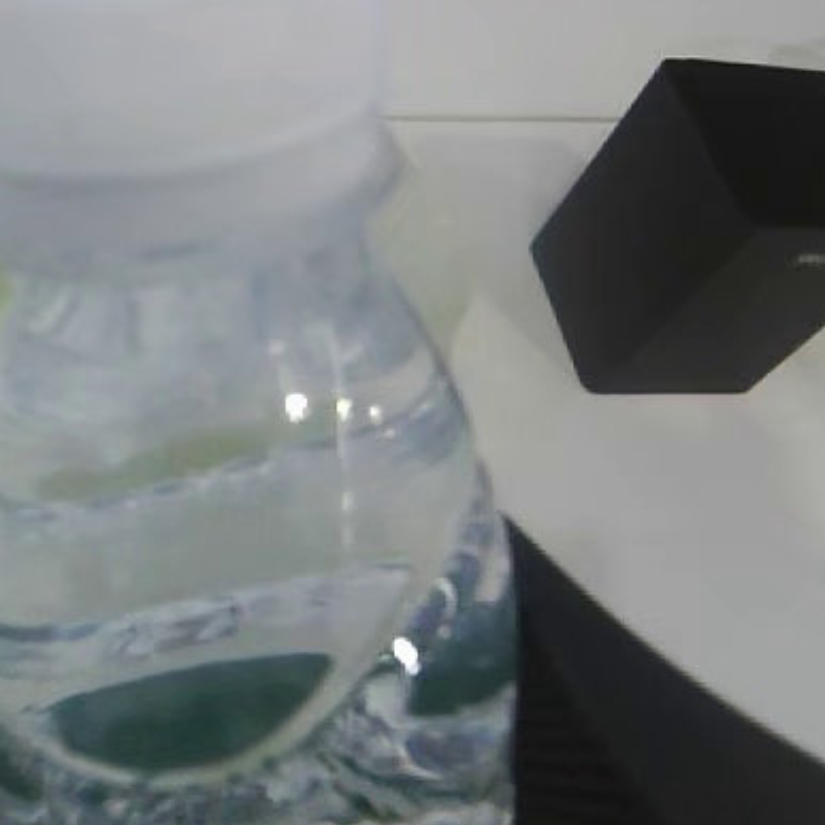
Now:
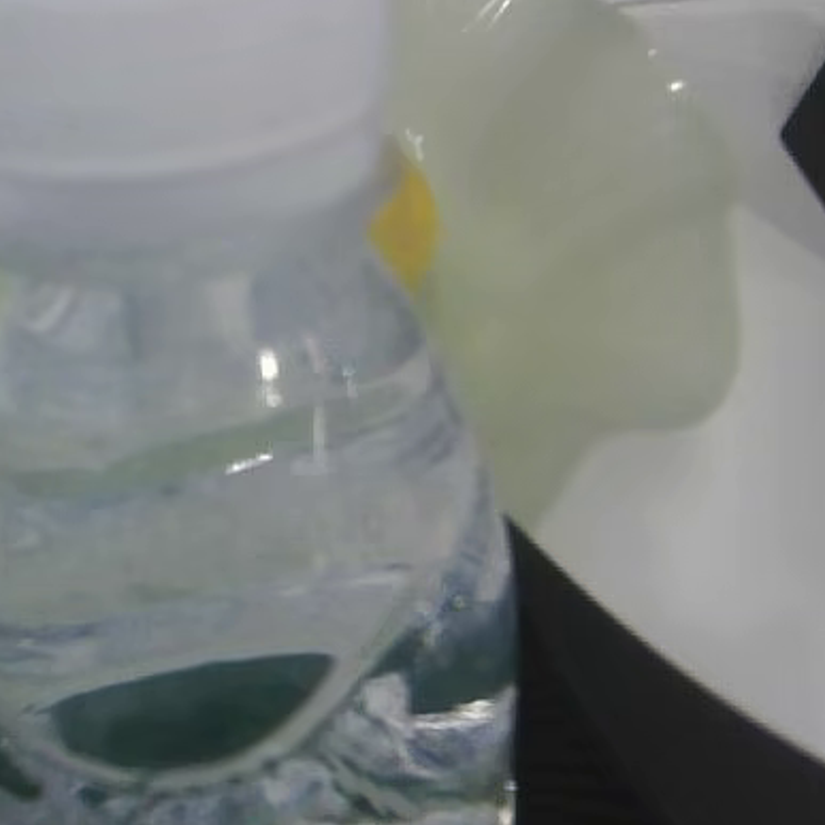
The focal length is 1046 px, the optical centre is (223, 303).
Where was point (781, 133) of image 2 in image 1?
[532, 242]
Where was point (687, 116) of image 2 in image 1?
[443, 241]
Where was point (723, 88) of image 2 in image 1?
[492, 200]
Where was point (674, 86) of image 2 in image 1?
[437, 216]
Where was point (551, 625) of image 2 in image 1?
on the gripper
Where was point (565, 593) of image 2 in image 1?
on the gripper
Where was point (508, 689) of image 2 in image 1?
on the gripper
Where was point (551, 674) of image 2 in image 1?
on the gripper
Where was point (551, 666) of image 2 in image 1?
on the gripper
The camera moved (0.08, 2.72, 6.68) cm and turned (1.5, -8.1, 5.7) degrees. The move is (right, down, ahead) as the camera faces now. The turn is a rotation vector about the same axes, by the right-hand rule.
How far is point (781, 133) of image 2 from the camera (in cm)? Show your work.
Match in image 1: (532, 242)
Lens distortion: small
Without the rotation = (532, 242) rotated by (-1.5, 8.1, -5.7) degrees = (693, 227)
Shift in y = 227 - 133 = 94 px
Pixels from centre = 227 - 303 = -76 px
Depth = (focal length * move down - pixels from centre * move ahead) / shift = (1046 * 2.72 - (-76) * 6.68) / 94 = (2845.12 - (-507.68)) / 94 = 3352.8 / 94 = 35.7 cm
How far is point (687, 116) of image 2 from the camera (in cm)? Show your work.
Match in image 1: (443, 241)
Lens distortion: small
Without the rotation = (443, 241) rotated by (-1.5, 8.1, -5.7) degrees = (596, 237)
Shift in y = 237 - 116 = 121 px
Pixels from centre = 237 - 303 = -66 px
Depth = (focal length * move down - pixels from centre * move ahead) / shift = (1046 * 2.72 - (-66) * 6.68) / 121 = (2845.12 - (-440.88)) / 121 = 3286 / 121 = 27.2 cm
